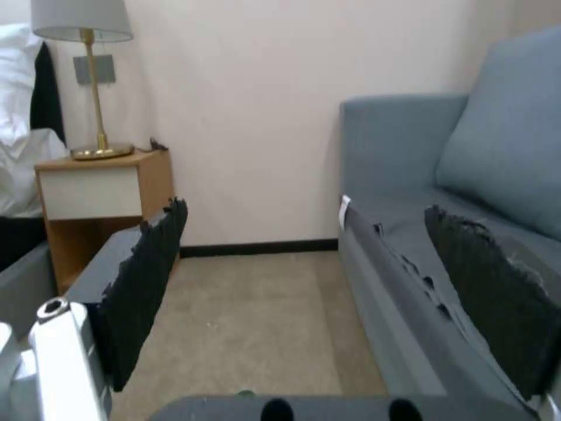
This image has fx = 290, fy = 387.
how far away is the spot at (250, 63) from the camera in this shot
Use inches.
52 inches
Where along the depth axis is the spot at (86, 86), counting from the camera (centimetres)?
133 centimetres
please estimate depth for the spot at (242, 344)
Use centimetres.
95 centimetres
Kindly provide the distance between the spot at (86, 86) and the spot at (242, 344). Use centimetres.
116 centimetres
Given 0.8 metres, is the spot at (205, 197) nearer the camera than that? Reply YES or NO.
NO
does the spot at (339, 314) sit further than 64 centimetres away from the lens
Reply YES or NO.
YES
